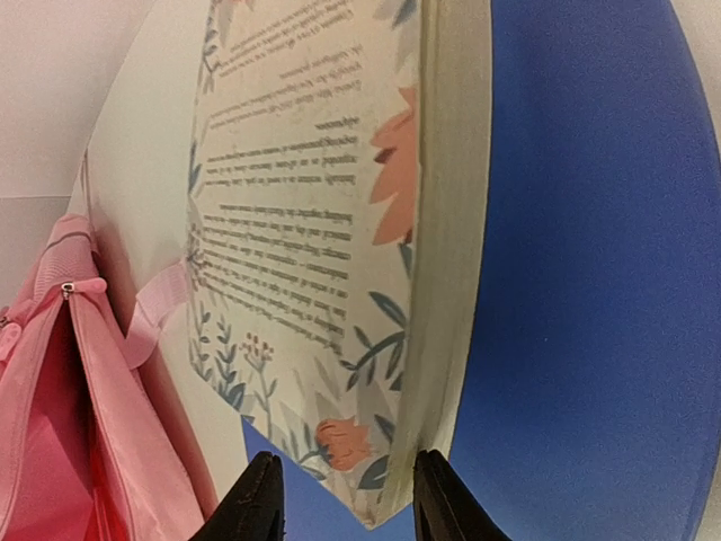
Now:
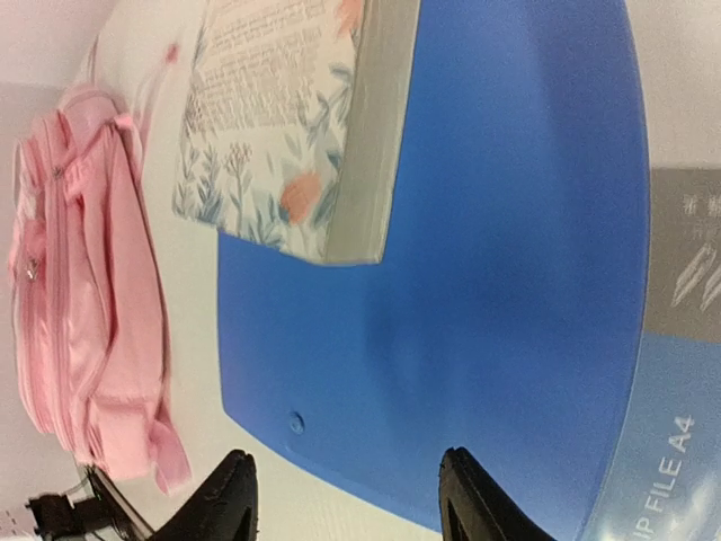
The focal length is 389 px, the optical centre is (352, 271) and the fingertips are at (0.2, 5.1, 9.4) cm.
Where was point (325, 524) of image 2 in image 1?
out of view
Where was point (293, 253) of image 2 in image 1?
[337, 495]
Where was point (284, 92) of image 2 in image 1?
[306, 295]
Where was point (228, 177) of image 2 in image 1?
[247, 365]
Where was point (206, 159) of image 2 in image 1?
[218, 326]
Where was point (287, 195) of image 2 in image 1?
[324, 430]
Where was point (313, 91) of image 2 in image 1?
[348, 316]
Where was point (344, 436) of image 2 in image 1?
out of view
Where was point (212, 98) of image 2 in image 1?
[215, 250]
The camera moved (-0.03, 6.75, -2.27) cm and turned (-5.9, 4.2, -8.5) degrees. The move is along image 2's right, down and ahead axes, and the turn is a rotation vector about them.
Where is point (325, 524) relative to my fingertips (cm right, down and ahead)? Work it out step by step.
Match in image 1: out of view, so can't triangulate
Estimated depth ≈ 17.5 cm
Right of the camera ≈ -1.4 cm
Down from the camera ≈ 13.4 cm
Offset = (right, down, depth) - fingertips = (-1.4, 13.4, 17.5) - (0.2, 5.1, 9.4) = (-1.6, 8.3, 8.1) cm
Between the fingers? no
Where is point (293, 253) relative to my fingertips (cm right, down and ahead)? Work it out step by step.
Match in image 1: (337, 495)
Lens distortion: too large to triangulate
Estimated depth ≈ 13.7 cm
Right of the camera = (x - centre x) × depth / focal length = (293 - 352) × 13.7 / 389 = -2.1 cm
Down from the camera = (y - centre y) × depth / focal length = (253 - 271) × 13.7 / 389 = -0.6 cm
Offset = (right, down, depth) - fingertips = (-2.1, -0.6, 13.7) - (0.2, 5.1, 9.4) = (-2.3, -5.7, 4.3) cm
Between the fingers? no
